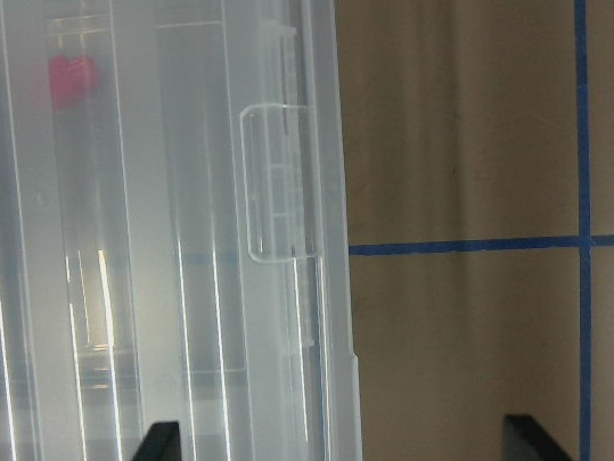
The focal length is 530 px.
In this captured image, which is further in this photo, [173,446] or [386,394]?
[386,394]

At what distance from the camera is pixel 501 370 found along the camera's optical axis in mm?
475

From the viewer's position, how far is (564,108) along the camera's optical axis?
461 mm

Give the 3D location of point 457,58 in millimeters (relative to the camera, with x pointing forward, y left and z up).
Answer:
(460, -131, 150)

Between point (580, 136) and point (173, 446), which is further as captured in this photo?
point (580, 136)

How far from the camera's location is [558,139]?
463 mm

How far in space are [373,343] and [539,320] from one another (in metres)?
0.150

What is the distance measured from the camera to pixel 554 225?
18.39 inches

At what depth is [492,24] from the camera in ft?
1.504

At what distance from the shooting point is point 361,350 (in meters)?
0.476

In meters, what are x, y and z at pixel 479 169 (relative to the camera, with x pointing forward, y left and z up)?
(0.465, -0.151, 0.054)

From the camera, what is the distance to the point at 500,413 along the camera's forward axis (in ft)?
1.567

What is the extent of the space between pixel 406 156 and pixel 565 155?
5.49 inches

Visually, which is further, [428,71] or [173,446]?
[428,71]

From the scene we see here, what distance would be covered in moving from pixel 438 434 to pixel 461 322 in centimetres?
10.5

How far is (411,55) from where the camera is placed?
461 mm

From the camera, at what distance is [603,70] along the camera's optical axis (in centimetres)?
45.9

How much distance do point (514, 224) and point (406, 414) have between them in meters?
0.197

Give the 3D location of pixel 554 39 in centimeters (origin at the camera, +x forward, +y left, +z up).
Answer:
(45.8, -21.4, 16.6)

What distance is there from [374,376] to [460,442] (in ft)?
0.329

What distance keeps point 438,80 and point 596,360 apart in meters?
0.288
